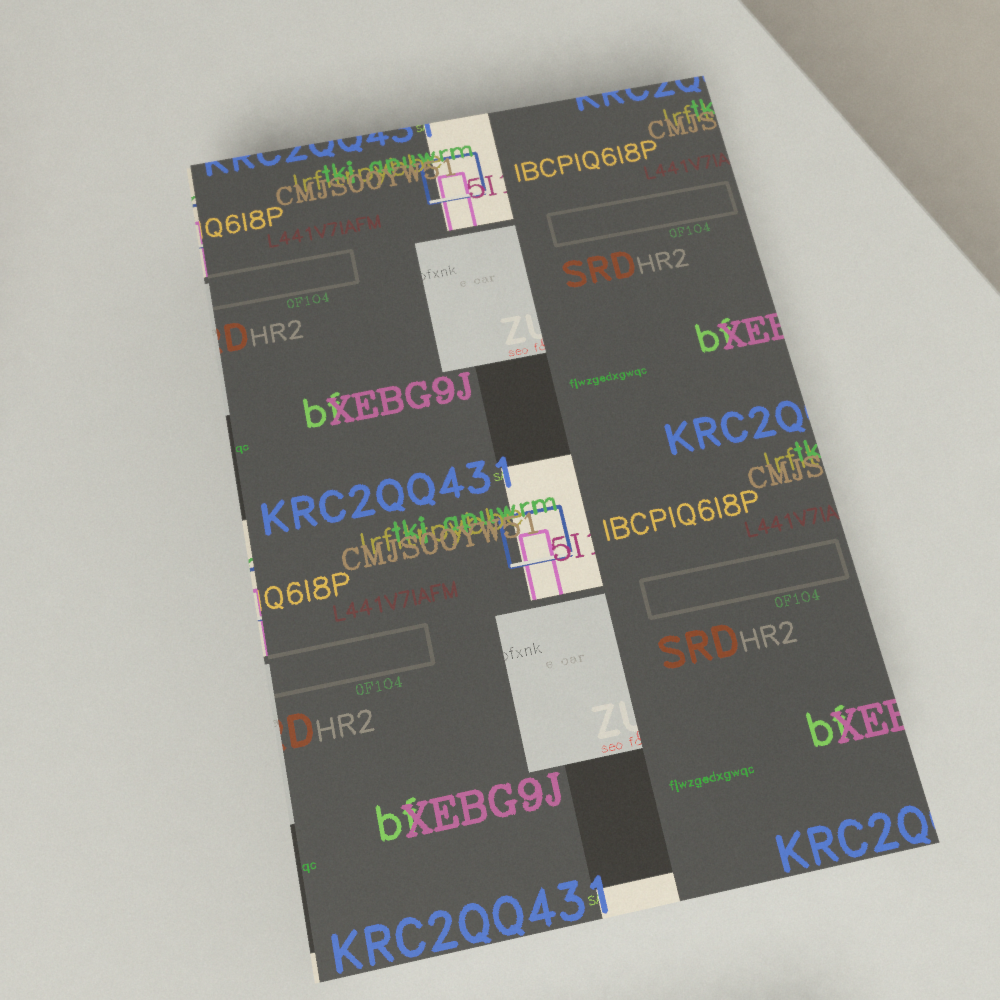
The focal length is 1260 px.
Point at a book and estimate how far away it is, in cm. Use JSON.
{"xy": [537, 530], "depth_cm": 25.5}
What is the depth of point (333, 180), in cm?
27.9
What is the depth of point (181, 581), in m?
0.286
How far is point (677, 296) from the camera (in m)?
0.271
